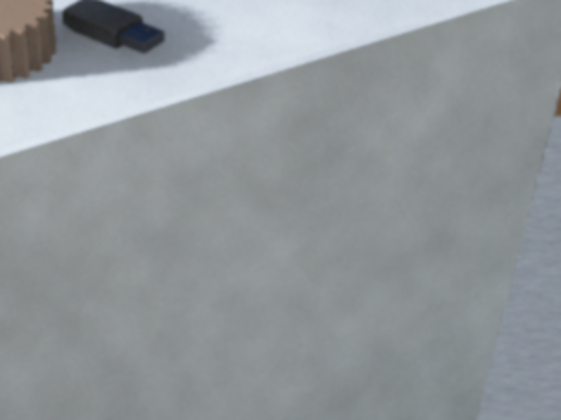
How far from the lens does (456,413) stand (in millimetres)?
634

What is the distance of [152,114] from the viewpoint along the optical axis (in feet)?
1.287

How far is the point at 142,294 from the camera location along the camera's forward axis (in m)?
0.438

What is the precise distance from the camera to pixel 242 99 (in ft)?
1.353

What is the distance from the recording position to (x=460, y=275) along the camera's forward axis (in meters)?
0.558
